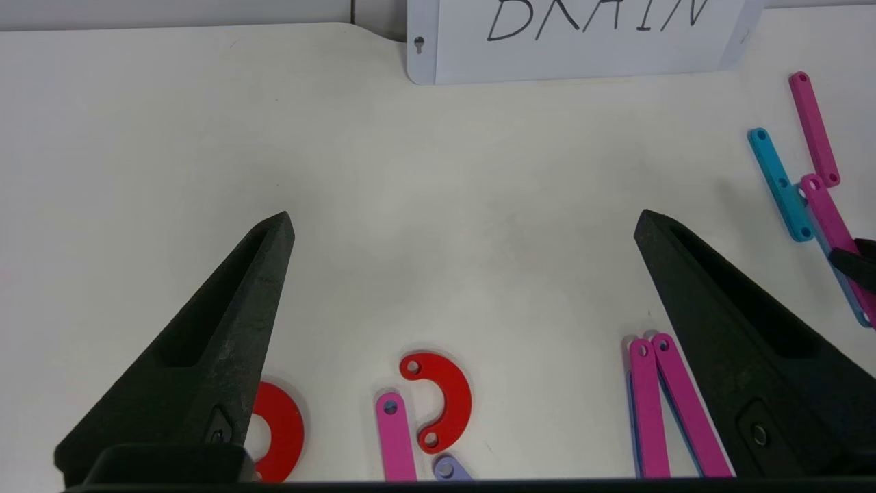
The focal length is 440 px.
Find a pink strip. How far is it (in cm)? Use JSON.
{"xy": [801, 83], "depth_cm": 45.8}
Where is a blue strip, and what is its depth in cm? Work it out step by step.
Location: (789, 200)
Edge pixels: (756, 128), (806, 240)
Size in the image = √((806 - 756)² + (240 - 128)²) = 123 px
Real size ≈ 11.7 cm
Distance from the camera = focal length · real size / size in the image = 440 · 11.7 / 123 = 41.9 cm
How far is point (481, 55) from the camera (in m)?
0.382
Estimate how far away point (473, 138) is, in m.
0.381
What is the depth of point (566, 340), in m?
0.344
